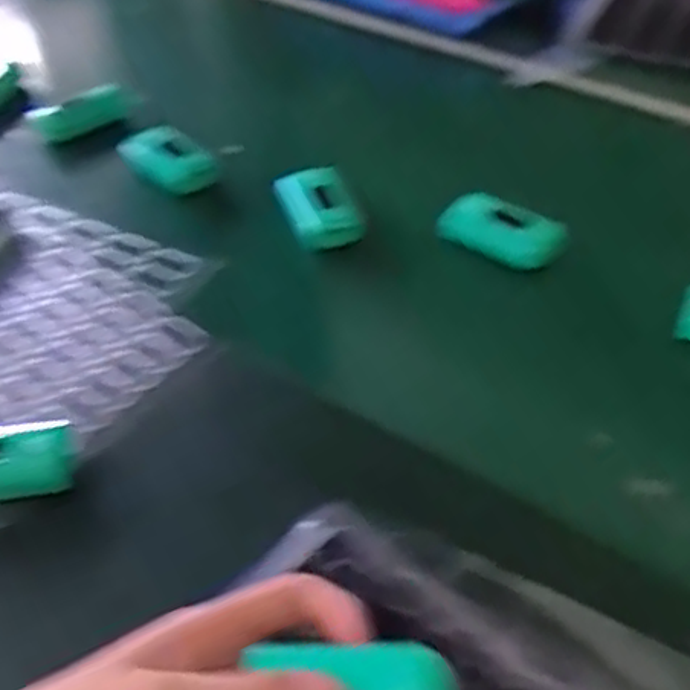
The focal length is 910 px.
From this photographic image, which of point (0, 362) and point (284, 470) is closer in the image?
point (284, 470)

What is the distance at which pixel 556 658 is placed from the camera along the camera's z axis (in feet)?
1.20

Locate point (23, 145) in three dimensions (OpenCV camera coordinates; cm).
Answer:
(-24.8, -15.4, 71.2)

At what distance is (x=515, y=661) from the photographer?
36.2 cm

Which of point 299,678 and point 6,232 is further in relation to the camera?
point 6,232

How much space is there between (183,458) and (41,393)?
0.10m

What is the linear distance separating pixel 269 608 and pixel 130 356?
0.770ft

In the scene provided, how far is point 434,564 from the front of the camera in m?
0.39

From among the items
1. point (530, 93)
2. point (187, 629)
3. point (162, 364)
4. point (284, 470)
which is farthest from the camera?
point (530, 93)

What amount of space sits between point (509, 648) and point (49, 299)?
1.090 feet

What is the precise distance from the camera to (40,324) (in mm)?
532

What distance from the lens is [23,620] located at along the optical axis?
44.2 cm

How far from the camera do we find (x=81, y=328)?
1.726 feet

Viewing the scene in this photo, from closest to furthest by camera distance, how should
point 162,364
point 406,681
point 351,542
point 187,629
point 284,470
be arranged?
point 406,681 → point 187,629 → point 351,542 → point 284,470 → point 162,364

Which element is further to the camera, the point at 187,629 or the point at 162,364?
the point at 162,364

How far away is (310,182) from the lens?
607 millimetres

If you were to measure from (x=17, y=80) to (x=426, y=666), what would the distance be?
65.4 cm

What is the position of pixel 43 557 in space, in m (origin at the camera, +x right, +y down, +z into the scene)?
(-0.144, 0.102, 0.442)

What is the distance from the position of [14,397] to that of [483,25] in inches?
20.58

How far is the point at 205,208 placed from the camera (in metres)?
0.65

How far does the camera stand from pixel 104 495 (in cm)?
44.5

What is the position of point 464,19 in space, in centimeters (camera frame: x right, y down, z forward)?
(10.5, -28.5, 79.4)

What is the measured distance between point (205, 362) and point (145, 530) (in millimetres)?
96
